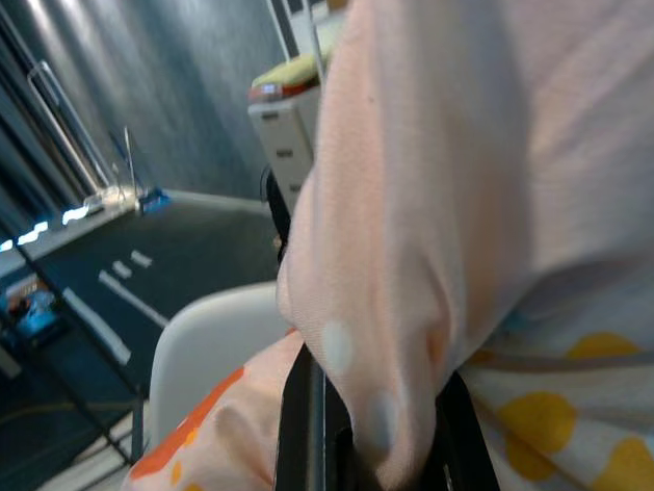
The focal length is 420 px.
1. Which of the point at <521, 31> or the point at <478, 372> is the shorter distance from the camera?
point at <521, 31>
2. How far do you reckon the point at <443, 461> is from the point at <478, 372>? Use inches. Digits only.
1.3
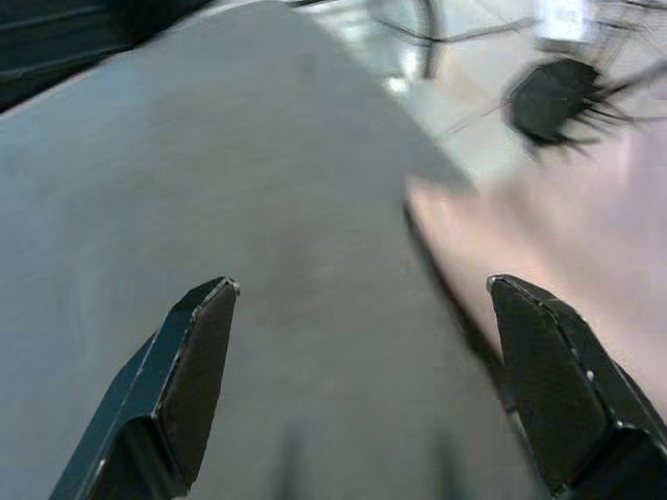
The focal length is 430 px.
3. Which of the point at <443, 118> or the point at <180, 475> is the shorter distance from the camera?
point at <180, 475>
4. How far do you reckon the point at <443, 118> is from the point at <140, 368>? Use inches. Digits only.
35.7
